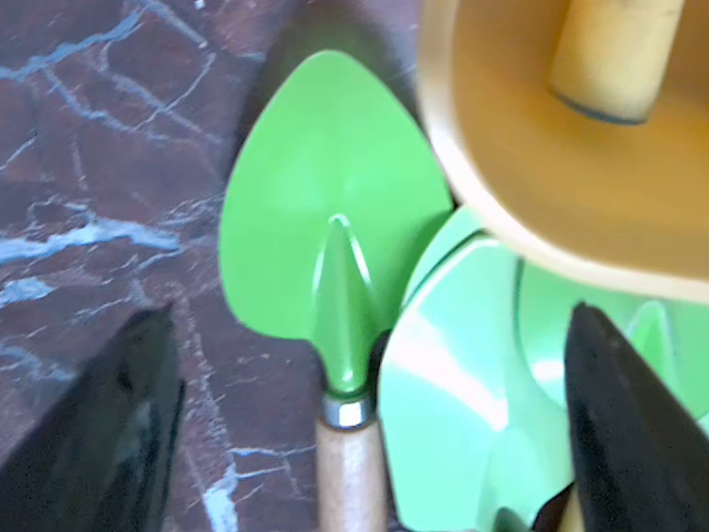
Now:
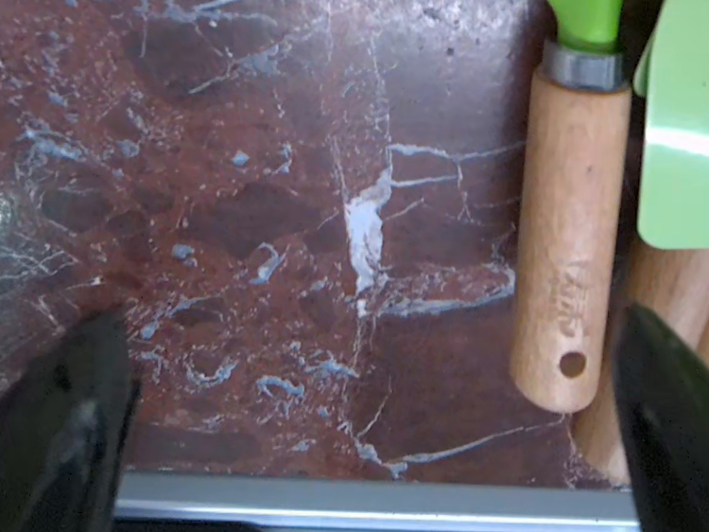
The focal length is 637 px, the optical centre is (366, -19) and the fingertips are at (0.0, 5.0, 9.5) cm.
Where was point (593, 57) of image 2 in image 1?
[347, 402]
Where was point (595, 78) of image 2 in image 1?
[348, 419]
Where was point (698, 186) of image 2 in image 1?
[443, 478]
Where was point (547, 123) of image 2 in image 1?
[321, 449]
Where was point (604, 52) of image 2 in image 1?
[355, 397]
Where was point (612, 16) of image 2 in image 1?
[359, 367]
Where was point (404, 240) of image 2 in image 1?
[253, 515]
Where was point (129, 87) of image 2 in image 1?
[29, 424]
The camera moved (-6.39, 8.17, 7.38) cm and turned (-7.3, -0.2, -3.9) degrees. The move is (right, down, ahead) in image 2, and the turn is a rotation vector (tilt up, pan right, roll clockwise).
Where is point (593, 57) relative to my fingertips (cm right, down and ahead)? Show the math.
Match in image 1: (347, 402)
Lens distortion: small
Without the rotation = (347, 402) rotated by (7.3, 0.2, 3.9) degrees = (327, 292)
Disparity in x = 327 - 593 = -266 px
Pixels from centre = 327 - 366 = -39 px
Depth = (focal length * move right - pixels from centre * move ahead) / disparity = (637 * (-6.39) - (-39) * 7.38) / (-266) = (-4070.43 - (-287.82)) / (-266) = -3782.61 / (-266) = 14.2 cm
Right of the camera = (x - centre x) * depth / focal length = (593 - 366) * 14.2 / 637 = 5.1 cm
Down from the camera = (y - centre y) * depth / focal length = (57 - (-19)) * 14.2 / 637 = 1.7 cm
From the fingertips = (right, down, depth) - fingertips = (5.1, 1.7, 14.2) - (0.0, 5.0, 9.5) = (5.1, -3.3, 4.7) cm
Is that point where the fingertips would close? no
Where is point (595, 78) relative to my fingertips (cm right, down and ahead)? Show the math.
Match in image 1: (348, 419)
Lens distortion: small
Without the rotation = (348, 419) rotated by (7.3, 0.2, 3.9) degrees = (327, 307)
Disparity in x = 327 - 595 = -268 px
Pixels from centre = 327 - 366 = -39 px
Depth = (focal length * move right - pixels from centre * move ahead) / disparity = (637 * (-6.39) - (-39) * 7.38) / (-268) = (-4070.43 - (-287.82)) / (-268) = -3782.61 / (-268) = 14.1 cm
Right of the camera ≈ 5.1 cm
Down from the camera ≈ 2.0 cm
From the fingertips = (right, down, depth) - fingertips = (5.1, 2.0, 14.1) - (0.0, 5.0, 9.5) = (5.1, -3.0, 4.6) cm
Is that point where the fingertips would close? no
